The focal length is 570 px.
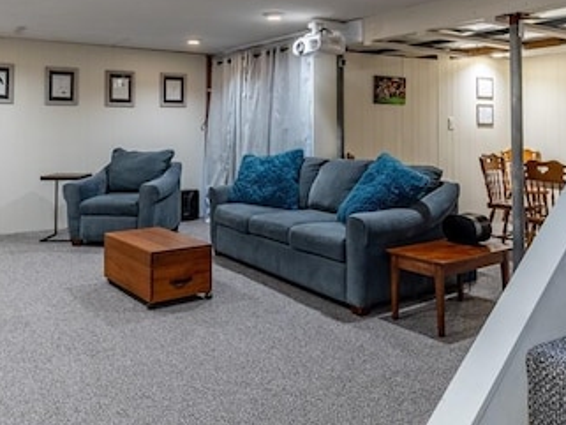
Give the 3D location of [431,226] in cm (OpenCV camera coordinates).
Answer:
(96, 8, 383)

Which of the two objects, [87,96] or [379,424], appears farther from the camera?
[87,96]

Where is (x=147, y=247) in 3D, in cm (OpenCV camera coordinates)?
(-88, 22, 367)

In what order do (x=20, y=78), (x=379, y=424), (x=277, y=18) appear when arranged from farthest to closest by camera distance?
1. (x=20, y=78)
2. (x=277, y=18)
3. (x=379, y=424)

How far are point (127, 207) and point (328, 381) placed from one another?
3.35m

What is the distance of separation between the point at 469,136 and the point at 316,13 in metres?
3.12

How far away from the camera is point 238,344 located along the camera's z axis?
3.06m

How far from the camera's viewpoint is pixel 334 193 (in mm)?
4592

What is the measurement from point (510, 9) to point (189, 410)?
10.9 feet

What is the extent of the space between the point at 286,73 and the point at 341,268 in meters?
2.81

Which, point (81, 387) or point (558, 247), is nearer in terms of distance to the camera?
point (558, 247)

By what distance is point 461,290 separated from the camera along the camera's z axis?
12.7 ft

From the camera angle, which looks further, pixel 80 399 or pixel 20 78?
pixel 20 78

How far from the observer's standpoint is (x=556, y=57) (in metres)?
6.87

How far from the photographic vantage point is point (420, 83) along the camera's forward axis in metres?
6.57

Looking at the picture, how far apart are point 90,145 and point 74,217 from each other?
1270mm

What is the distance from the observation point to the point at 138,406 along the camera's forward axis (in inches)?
93.0

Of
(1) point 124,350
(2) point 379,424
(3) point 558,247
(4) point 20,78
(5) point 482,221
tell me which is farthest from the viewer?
(4) point 20,78

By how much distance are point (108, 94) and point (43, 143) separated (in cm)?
93

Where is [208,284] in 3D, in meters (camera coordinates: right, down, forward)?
(-0.50, 0.47, 3.79)

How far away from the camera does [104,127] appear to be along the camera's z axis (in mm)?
6485

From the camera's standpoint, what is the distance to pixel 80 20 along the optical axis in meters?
4.94

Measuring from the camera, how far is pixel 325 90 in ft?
18.3
